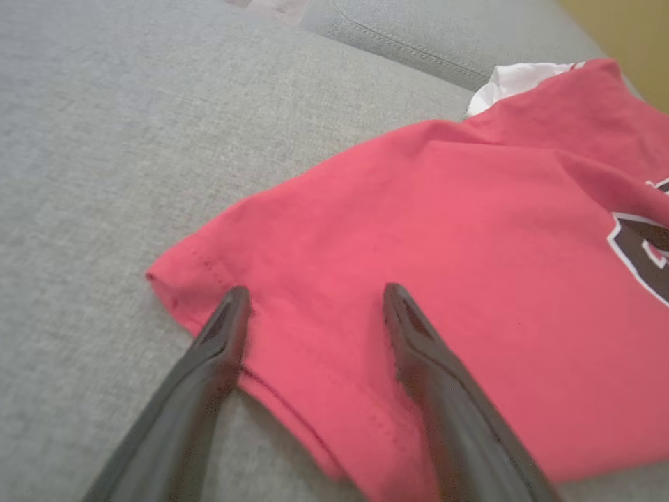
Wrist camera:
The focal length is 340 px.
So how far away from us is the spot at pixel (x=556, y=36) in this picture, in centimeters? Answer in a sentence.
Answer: Along the camera's viewing axis, the spot at pixel (x=556, y=36) is 53.2 cm out.
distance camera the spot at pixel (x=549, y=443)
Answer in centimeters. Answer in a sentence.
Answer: In this image, the depth of the spot at pixel (x=549, y=443) is roughly 9.2 cm.
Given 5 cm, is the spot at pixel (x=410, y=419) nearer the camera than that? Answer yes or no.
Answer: No.
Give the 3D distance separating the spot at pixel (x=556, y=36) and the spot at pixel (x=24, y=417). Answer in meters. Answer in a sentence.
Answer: The spot at pixel (x=24, y=417) lies at a distance from the spot at pixel (x=556, y=36) of about 0.717 m.
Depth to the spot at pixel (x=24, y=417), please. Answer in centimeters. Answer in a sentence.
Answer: Looking through the camera, the spot at pixel (x=24, y=417) is about 6.7 cm away.
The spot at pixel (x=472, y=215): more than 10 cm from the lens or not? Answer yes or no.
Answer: Yes.
